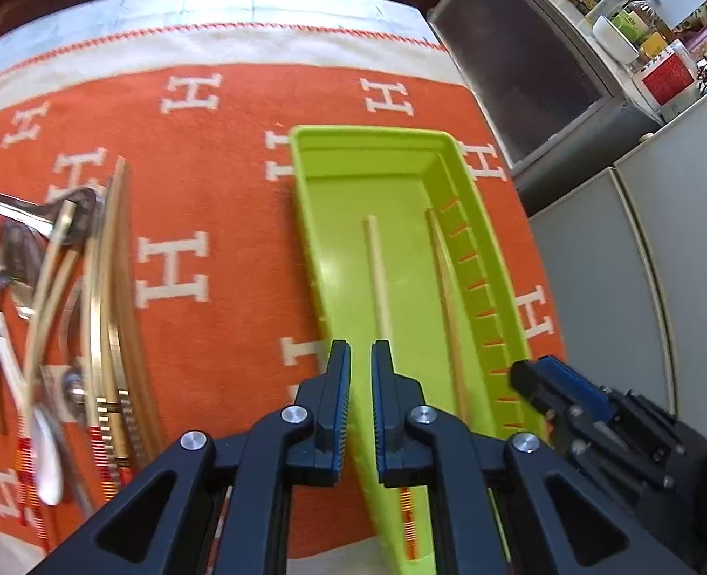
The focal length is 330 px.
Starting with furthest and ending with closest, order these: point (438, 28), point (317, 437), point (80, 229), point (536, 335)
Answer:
point (438, 28), point (536, 335), point (80, 229), point (317, 437)

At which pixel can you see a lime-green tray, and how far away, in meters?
[368,135], 0.197 meters

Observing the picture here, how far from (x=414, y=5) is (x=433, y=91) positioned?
76.8 cm

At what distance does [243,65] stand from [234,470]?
0.30 metres

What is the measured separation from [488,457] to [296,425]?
0.160 feet

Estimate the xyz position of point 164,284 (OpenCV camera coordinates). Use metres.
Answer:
(-0.114, 0.000, 0.177)

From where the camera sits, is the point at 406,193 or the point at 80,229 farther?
the point at 406,193

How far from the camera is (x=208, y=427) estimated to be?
0.17 m

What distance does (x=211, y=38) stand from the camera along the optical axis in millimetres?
232

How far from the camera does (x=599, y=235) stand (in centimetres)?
47.3

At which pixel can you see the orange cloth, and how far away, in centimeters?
(220,178), 20.4 centimeters

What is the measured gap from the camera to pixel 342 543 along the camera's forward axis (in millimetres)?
165

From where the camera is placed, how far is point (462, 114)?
11.77 inches

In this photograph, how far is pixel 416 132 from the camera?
204mm

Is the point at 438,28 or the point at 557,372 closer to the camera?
the point at 557,372

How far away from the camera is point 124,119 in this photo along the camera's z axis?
0.19 metres

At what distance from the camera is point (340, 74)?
26.3 centimetres

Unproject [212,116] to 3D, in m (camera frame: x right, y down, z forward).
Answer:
(-0.110, -0.128, 0.213)

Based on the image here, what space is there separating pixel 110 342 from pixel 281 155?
172 mm
